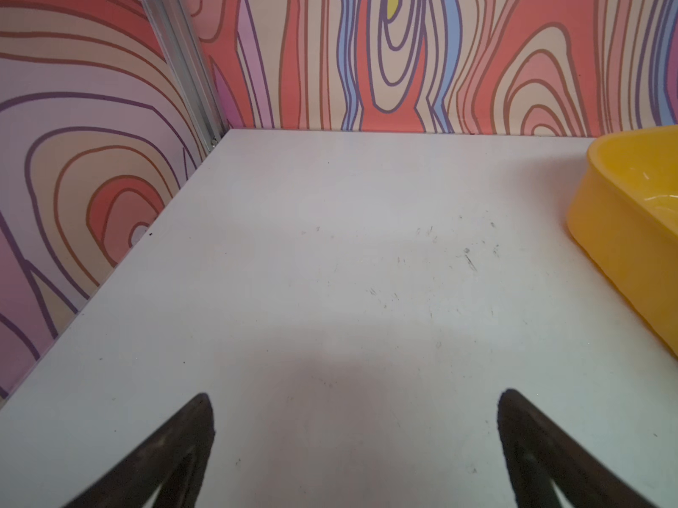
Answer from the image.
How far does the point at <435, 283> sit from the point at <284, 428>?
1) 51 centimeters
2) 8 centimeters
3) 27 centimeters
4) 14 centimeters
Answer: 4
What distance separates the point at <99, 90> from the camera?
1) 30 centimeters
2) 52 centimeters
Answer: 1
In this picture, how far from the camera is the point at <435, 283>?
1) 40 centimeters
2) 124 centimeters
3) 70 centimeters
4) 22 centimeters
Answer: 4
What depth would a depth sensor at the camera report for the point at <383, 93>?
1) 63 centimeters
2) 39 centimeters
3) 24 centimeters
Answer: 2
